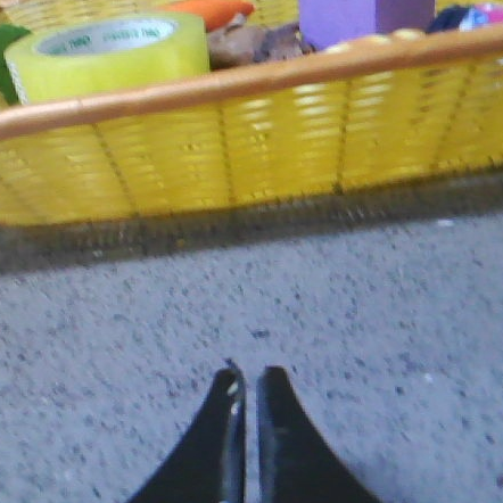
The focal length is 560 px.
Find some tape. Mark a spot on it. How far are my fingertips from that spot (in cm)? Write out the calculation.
Where the fingertips would meet: pixel (245, 407), depth ≈ 11.7 cm
Tape: pixel (155, 47), depth ≈ 29.1 cm
Ahead = object depth - fingertip depth = 29.1 - 11.7 = 17.4 cm
Right of the fingertips ≈ -4.6 cm
Down from the fingertips ≈ -14.1 cm
Distance = √(ahead² + right² + down²) = √(17.4² + (-4.6)² + (-14.1)²) = 22.9 cm
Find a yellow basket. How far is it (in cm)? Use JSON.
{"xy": [440, 104], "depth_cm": 20.7}
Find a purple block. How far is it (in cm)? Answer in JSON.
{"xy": [332, 18], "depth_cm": 34.4}
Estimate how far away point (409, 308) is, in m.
0.196
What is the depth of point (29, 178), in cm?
22.2
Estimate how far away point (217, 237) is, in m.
0.245
